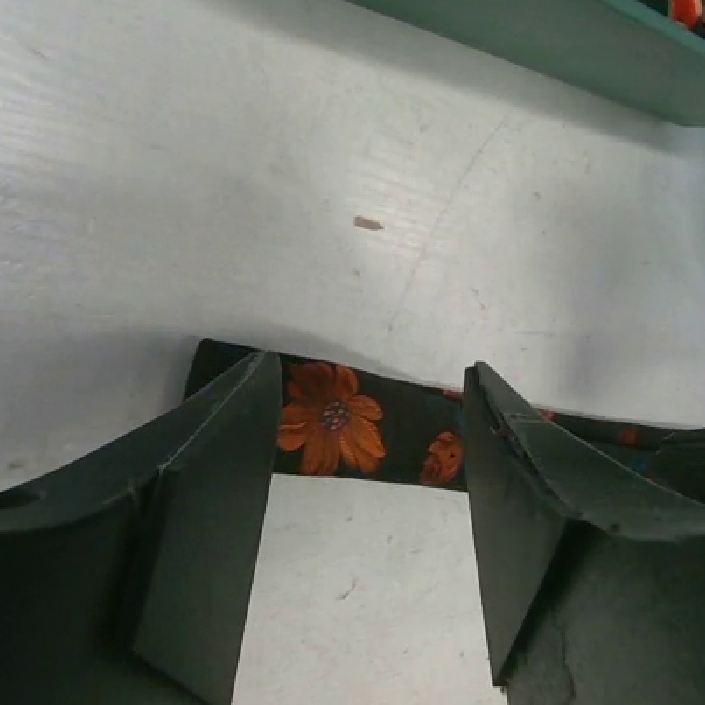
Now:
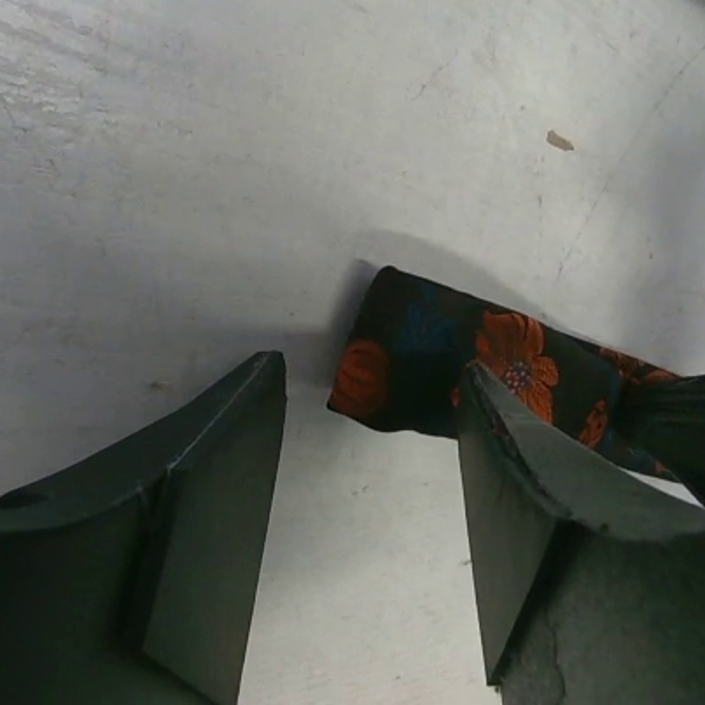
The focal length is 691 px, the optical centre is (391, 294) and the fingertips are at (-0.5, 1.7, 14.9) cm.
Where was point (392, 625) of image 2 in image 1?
[275, 660]
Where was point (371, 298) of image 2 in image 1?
[195, 368]
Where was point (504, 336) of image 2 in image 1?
[315, 382]
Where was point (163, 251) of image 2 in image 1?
[8, 354]
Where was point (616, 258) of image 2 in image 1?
[446, 312]
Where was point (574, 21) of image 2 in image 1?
[363, 127]
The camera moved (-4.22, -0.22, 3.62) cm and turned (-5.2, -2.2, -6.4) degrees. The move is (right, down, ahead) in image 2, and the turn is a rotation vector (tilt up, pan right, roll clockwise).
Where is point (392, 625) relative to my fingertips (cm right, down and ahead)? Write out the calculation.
In image 1: (275, 660)
Lens distortion: small
Corrected for the turn = (275, 660) rotated by (5.2, 2.2, 6.4) degrees = (272, 568)
Parallax in x = 272 − 392 = -120 px
Pixels from centre = 272 − 391 = -119 px
Depth = (focal length × move right − pixels from centre × move ahead) ÷ parallax = (691 × (-4.22) − (-119) × 3.62) ÷ (-120) = (-2916.02 − (-430.78)) ÷ (-120) = -2485.24 ÷ (-120) = 20.7 cm
Right of the camera = (x − centre x) × depth ÷ focal length = (392 − 391) × 20.7 ÷ 691 = 0.0 cm
Down from the camera = (y − centre y) × depth ÷ focal length = (625 − 294) × 20.7 ÷ 691 = 9.9 cm
Offset = (right, down, depth) − fingertips = (0.0, 9.9, 20.7) − (-0.5, 1.7, 14.9) = (0.5, 8.2, 5.8) cm
Between the fingers? no
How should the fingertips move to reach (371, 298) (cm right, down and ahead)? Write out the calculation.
In image 1: (195, 368)
Lens distortion: small
Corrected for the turn = (195, 368) rotated by (5.2, 2.2, 6.4) degrees = (221, 284)
Parallax in x = 221 − 371 = -150 px
Pixels from centre = 221 − 391 = -170 px
Depth = (focal length × move right − pixels from centre × move ahead) ÷ parallax = (691 × (-4.22) − (-170) × 3.62) ÷ (-150) = (-2916.02 − (-615.4)) ÷ (-150) = -2300.62 ÷ (-150) = 15.3 cm
Right of the camera = (x − centre x) × depth ÷ focal length = (371 − 391) × 15.3 ÷ 691 = -0.4 cm
Down from the camera = (y − centre y) × depth ÷ focal length = (298 − 294) × 15.3 ÷ 691 = 0.1 cm
Offset = (right, down, depth) − fingertips = (-0.4, 0.1, 15.3) − (-0.5, 1.7, 14.9) = (0.1, -1.6, 0.4) cm
Between the fingers? maybe
